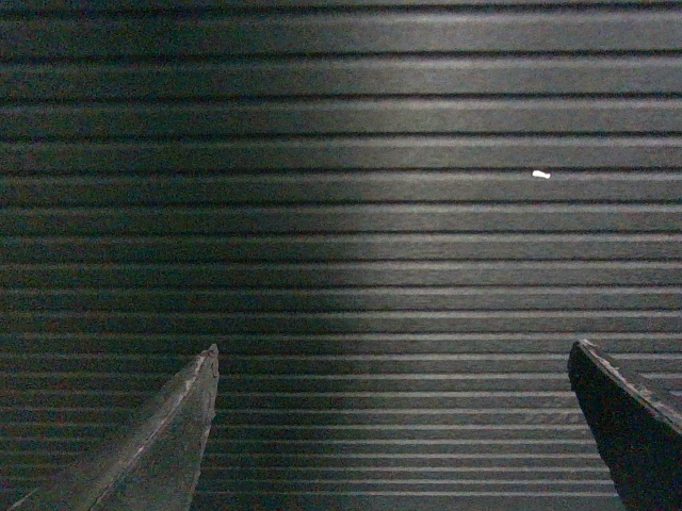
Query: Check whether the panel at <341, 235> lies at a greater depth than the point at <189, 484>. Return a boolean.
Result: True
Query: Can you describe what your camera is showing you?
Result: I see a dim, dark grey surface with horizontal ridges filling the view, a tiny bright speck at the upper right, and the tips of two dark gripper fingers at the lower left and lower right.
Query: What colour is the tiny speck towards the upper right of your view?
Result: The tiny speck is white.
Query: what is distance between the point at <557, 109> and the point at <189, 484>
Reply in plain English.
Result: 10.5 inches
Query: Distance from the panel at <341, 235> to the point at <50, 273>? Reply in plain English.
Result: About 8.6 inches.
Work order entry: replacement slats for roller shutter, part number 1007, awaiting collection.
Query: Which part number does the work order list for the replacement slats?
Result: The work order lists part number 1007.
